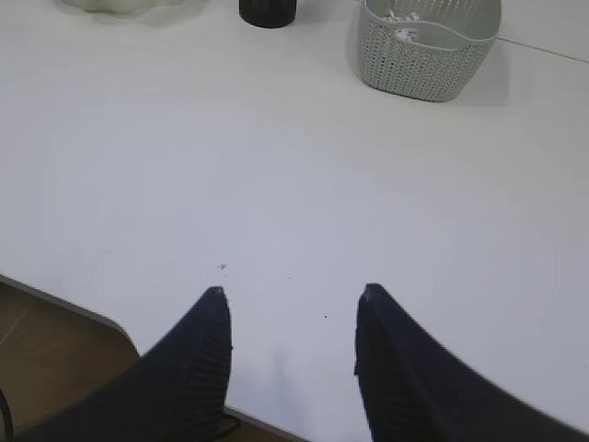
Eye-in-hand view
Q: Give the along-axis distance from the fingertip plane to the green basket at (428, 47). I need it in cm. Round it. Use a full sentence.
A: In the pointing direction, the distance still to close between the jaws and the green basket at (428, 47) is 40 centimeters.
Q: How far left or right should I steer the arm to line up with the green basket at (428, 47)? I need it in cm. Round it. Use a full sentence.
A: To be in line with the green basket at (428, 47), the fingertips should slide 15 centimeters right.
